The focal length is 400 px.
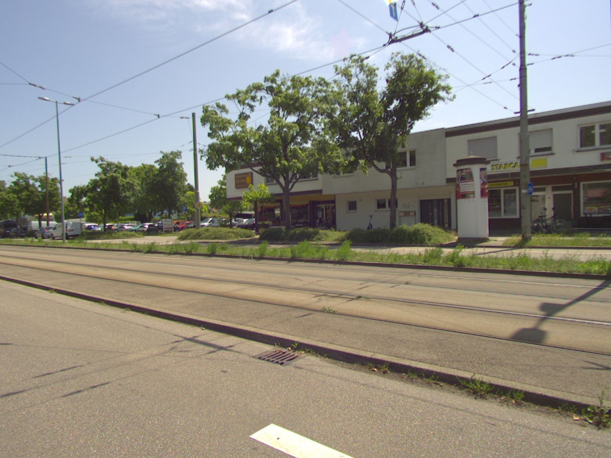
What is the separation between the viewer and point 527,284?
851 centimetres

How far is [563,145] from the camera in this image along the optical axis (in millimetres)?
23892

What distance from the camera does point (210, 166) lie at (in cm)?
2593

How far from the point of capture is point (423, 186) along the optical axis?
2866 centimetres

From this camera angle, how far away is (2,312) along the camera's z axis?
7.07 metres

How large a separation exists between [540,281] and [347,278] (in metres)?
4.04

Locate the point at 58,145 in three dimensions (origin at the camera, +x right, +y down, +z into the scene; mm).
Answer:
(-17603, -5797, 27451)

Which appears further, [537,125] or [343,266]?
[537,125]

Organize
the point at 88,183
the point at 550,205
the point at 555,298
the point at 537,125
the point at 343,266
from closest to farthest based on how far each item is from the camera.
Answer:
the point at 555,298 → the point at 343,266 → the point at 537,125 → the point at 550,205 → the point at 88,183

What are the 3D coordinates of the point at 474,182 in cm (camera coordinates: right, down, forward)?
(817, -219, 2014)

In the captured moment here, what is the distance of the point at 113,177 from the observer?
135 feet

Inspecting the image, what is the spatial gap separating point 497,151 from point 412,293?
21624 millimetres

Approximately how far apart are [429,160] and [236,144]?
13.2m

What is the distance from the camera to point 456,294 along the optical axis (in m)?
7.56

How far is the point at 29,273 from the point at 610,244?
22.2m

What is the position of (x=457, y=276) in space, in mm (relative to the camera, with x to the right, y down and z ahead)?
(3567, 1092, 9817)

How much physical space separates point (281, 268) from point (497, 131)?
19941mm

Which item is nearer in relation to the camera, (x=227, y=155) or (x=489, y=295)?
(x=489, y=295)

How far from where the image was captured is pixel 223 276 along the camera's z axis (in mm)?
10837

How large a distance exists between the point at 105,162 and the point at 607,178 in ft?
152

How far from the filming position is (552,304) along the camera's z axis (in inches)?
260

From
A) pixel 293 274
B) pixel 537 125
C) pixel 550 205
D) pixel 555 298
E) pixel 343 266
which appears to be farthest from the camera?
pixel 550 205

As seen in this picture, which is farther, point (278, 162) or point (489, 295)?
point (278, 162)
